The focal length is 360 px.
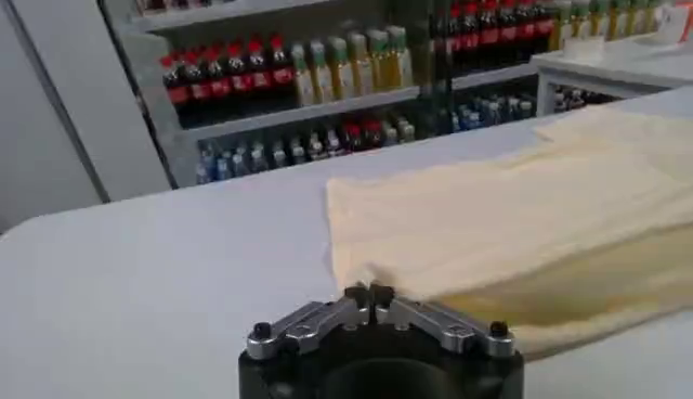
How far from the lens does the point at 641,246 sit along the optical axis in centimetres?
29.2

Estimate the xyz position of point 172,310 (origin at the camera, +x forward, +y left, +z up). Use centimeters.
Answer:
(30.9, 15.2, -9.2)

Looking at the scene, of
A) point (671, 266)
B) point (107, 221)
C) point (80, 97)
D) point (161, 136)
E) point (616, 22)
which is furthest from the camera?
point (80, 97)

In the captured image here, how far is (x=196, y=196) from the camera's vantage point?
521mm

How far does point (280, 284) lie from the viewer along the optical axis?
31.8cm

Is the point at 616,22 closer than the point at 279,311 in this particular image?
No

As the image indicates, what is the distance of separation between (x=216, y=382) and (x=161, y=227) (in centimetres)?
27.4

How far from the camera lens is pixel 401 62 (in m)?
1.273

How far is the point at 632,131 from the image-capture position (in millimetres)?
494

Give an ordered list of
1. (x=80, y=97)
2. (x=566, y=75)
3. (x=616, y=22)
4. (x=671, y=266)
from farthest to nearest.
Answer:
(x=80, y=97) → (x=616, y=22) → (x=566, y=75) → (x=671, y=266)

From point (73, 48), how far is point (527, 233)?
2025mm

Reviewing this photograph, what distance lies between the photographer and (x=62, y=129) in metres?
1.730

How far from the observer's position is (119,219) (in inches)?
19.23

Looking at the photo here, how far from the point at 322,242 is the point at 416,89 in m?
1.075

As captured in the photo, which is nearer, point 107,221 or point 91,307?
point 91,307

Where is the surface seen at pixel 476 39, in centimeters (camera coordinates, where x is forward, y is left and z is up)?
(128.5, -46.8, 59.5)

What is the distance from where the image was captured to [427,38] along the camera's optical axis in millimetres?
1166

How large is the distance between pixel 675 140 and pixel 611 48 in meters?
0.844

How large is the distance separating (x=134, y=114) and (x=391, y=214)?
1.800 meters

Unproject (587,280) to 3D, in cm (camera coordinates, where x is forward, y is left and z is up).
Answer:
(27.0, -18.3, -5.8)

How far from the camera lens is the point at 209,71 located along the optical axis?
119.5 centimetres

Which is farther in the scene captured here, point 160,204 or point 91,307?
point 160,204

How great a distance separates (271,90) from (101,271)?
3.272 ft
